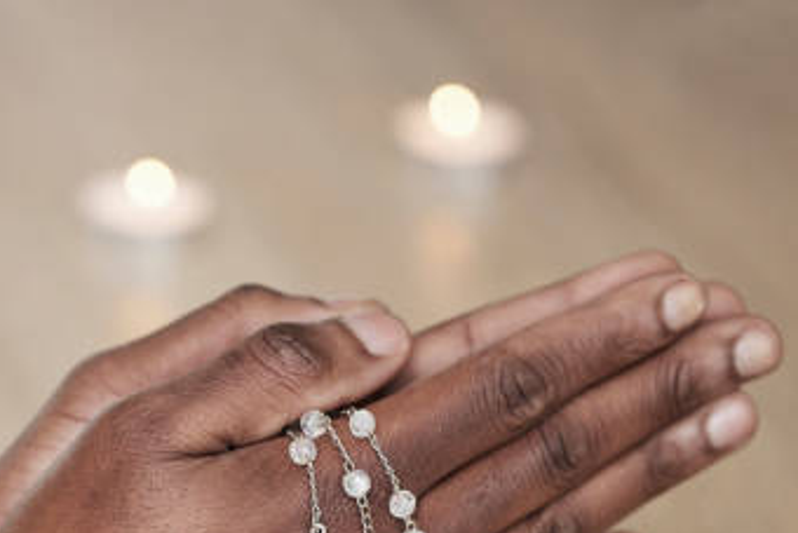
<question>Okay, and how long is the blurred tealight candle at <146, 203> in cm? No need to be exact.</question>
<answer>Maybe 4 cm.</answer>
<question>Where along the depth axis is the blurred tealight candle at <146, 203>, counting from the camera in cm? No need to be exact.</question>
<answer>About 82 cm from the camera.</answer>
